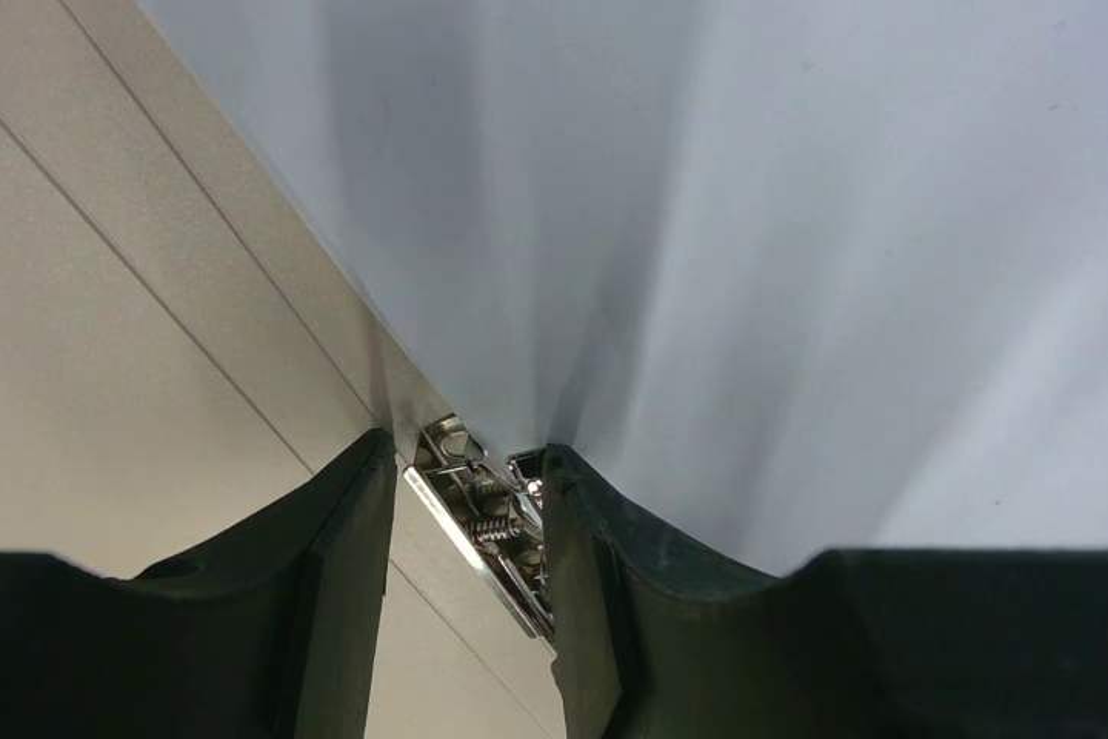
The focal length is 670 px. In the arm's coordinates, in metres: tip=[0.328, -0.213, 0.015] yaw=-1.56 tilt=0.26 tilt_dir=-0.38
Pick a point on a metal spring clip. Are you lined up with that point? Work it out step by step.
Metal spring clip: pixel (491, 516)
Where the gripper would land: (464, 452)
Error right in the image ≈ 0.007 m
Error up in the image ≈ -0.022 m
Image right, in the arm's axes = (cos(yaw), sin(yaw)) = (cos(-1.56), sin(-1.56)) = (0.011, -1.000)
Image up, in the arm's axes = (-sin(yaw), cos(yaw)) = (1.000, 0.011)
Move = error right × image right + error up × image up = 0.007 × (0.011, -1.000) + (-0.022) × (1.000, 0.011) = (-0.022, -0.007) m
Goal = tip + move = (0.328, -0.213) + (-0.022, -0.007) = (0.306, -0.220) m
Length of the move = √((-0.022)² + (-0.007)²) = 0.023 m
Lined up (within 0.02 m)? 0.023 ≥ 0.02, so no
